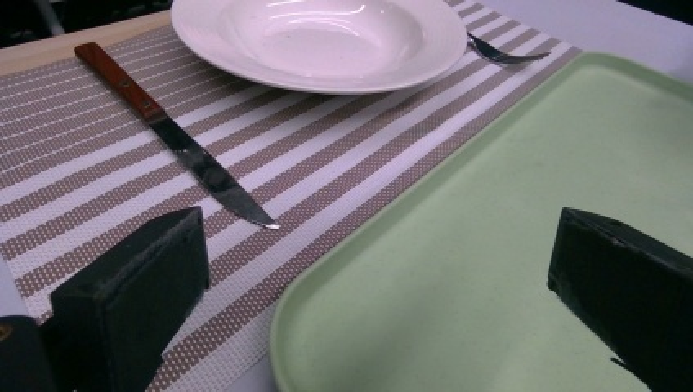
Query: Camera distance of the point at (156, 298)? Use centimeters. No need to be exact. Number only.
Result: 7
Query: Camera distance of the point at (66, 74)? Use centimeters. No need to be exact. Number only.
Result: 24
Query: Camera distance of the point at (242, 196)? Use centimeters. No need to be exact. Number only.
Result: 18
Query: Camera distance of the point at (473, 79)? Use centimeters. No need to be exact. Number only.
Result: 29
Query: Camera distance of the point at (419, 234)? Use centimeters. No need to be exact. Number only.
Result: 18
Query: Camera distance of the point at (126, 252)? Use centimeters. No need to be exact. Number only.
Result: 6
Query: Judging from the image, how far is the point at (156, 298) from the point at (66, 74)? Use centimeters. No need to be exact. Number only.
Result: 25
